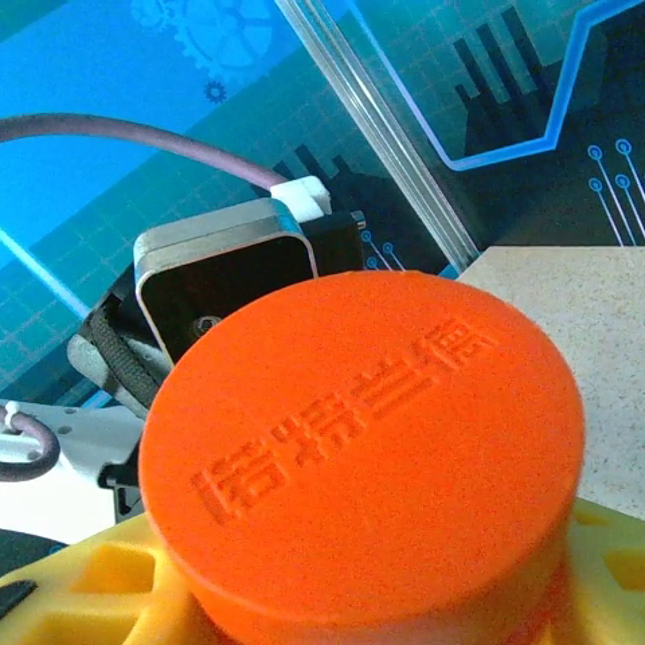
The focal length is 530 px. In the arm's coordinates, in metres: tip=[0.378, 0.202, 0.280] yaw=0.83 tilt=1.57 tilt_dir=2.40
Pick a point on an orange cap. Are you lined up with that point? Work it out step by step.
Orange cap: at (362, 446)
Going straight down, the gripper lands at: (388, 523)
Offset right in the image ≈ 0.017 m, after correcting for the viewing angle (in raw pixels, the point is left of the landing spot)
Offset up in the image ≈ -0.023 m, after correcting for the viewing angle (in raw pixels, the point is above the landing spot)
Image right, in the arm's axes = (cos(yaw), sin(yaw)) = (cos(0.83), sin(0.83)) = (0.675, 0.738)
Image up, in the arm's axes = (-sin(yaw), cos(yaw)) = (-0.738, 0.675)
Move = offset right · image right + offset up · image up = 0.017 · (0.675, 0.738) + (-0.023) · (-0.738, 0.675) = (0.028, -0.003) m
Target = tip + move = (0.378, 0.202) + (0.028, -0.003) = (0.406, 0.199) m
Distance to move = √(0.028² + (-0.003)²) = 0.028 m
Lined up (within 0.02 m)? 0.028 ≥ 0.02, so no
